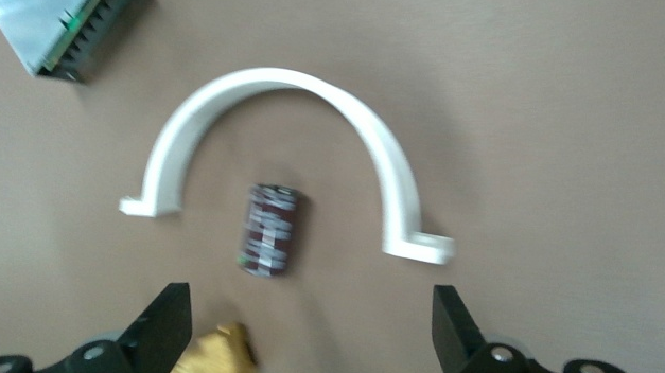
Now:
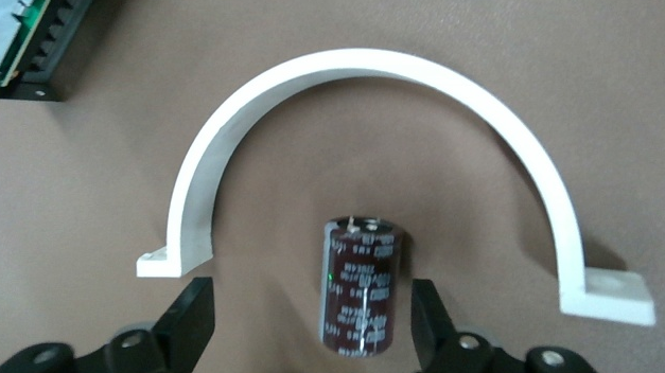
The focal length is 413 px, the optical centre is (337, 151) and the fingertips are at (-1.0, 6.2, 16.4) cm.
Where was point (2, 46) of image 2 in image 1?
[49, 41]
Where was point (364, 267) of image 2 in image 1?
[271, 215]
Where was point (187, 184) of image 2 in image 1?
[163, 153]
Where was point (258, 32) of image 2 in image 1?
[226, 49]
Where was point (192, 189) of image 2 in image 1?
[168, 157]
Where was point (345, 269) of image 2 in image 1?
[259, 215]
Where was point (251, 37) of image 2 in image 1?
[222, 52]
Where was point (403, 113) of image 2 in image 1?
[317, 116]
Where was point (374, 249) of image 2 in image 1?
[281, 204]
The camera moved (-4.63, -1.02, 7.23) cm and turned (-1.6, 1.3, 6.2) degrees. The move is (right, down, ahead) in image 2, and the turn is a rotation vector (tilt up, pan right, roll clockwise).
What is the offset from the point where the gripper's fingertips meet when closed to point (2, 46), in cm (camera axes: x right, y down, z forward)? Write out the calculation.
Same point in image 1: (49, 41)
Lens distortion: small, but there's too little parallax to triangulate reliably
Depth ~ 18.1 cm
Right of the camera ~ -14.9 cm
Down from the camera ~ -4.7 cm
From the fingertips = (right, down, depth) - fingertips = (-14.9, -4.7, 18.1) - (-1.0, 6.2, 16.4) = (-13.9, -10.9, 1.7) cm
Is that point where the fingertips would close? no
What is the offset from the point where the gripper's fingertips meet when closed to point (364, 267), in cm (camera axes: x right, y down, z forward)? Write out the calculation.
Same point in image 1: (271, 215)
Lens distortion: small
Without the rotation = (271, 215) rotated by (1.6, -1.3, -6.2) degrees = (268, 211)
Disparity in x = 268 - 364 = -96 px
Pixels from centre = 268 - 337 = -69 px
Depth = (focal length * move right - pixels from centre * move ahead) / disparity = (413 * (-4.63) - (-69) * 7.23) / (-96) = (-1912.19 - (-498.87)) / (-96) = -1413.32 / (-96) = 14.7 cm
Right of the camera = (x - centre x) * depth / focal length = (364 - 337) * 14.7 / 413 = 1.0 cm
Down from the camera = (y - centre y) * depth / focal length = (267 - 151) * 14.7 / 413 = 4.1 cm
From the fingertips = (right, down, depth) - fingertips = (1.0, 4.1, 14.7) - (-1.0, 6.2, 16.4) = (2.0, -2.1, -1.7) cm
Is that point where the fingertips would close? no
